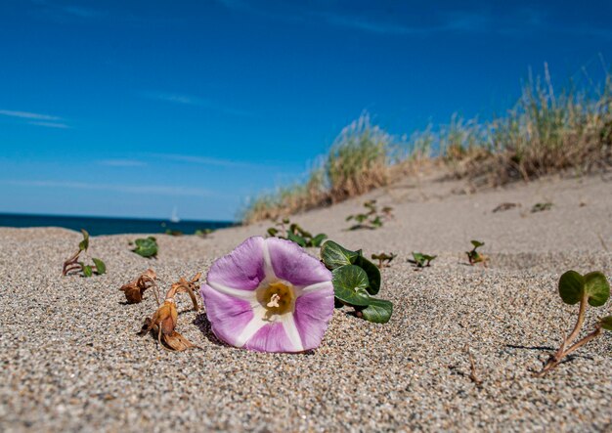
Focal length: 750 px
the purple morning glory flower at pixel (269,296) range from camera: 25.7 cm.
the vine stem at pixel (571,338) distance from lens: 24.3 cm.
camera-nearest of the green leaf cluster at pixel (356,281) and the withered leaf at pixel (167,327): The withered leaf.
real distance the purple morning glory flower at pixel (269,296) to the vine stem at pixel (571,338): 10.0 cm.
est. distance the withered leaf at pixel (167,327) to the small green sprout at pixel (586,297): 13.9 cm.
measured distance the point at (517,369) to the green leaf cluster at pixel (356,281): 6.9 cm.
